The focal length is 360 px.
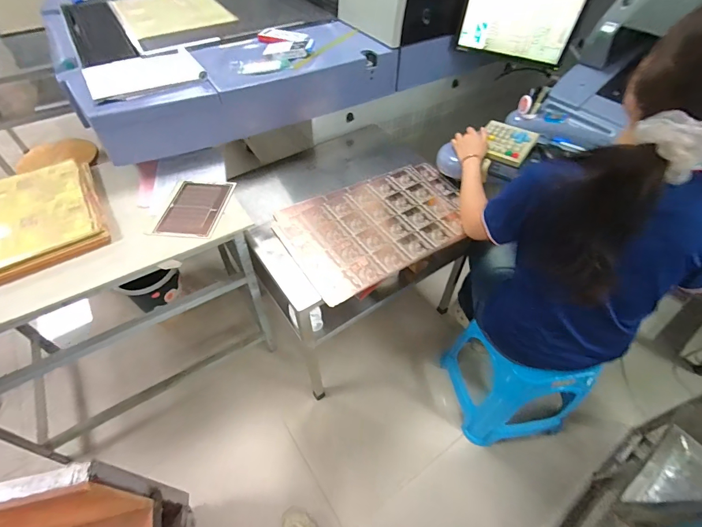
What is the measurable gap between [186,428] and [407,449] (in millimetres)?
801

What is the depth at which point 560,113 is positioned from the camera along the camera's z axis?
113.3cm

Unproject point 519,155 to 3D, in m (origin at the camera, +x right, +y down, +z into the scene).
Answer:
(0.489, -0.314, 1.037)

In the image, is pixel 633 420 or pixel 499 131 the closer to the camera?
pixel 499 131

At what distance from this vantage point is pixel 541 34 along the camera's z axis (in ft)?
3.745

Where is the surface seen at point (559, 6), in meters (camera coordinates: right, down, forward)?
(0.629, -0.775, 1.081)

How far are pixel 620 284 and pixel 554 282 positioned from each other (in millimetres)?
119

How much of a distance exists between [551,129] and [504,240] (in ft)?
1.867

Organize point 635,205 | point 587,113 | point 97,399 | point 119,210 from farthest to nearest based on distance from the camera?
point 97,399
point 587,113
point 119,210
point 635,205

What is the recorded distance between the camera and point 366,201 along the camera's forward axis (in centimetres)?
112.0

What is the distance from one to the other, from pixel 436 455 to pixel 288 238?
3.004ft

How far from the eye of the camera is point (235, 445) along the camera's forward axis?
1.300 meters

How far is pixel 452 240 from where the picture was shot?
39.80 inches

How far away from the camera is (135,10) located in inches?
55.87

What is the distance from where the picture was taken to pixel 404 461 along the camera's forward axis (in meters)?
1.271

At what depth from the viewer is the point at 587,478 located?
3.819 feet

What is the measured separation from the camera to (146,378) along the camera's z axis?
138.1 cm

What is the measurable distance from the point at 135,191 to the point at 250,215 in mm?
337

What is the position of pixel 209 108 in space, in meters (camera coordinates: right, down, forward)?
(-0.407, -0.445, 1.028)

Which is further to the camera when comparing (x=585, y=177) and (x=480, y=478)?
(x=480, y=478)

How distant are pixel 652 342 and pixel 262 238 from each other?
162.1cm

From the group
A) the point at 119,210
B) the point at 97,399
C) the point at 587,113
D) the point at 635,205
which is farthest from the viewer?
the point at 97,399
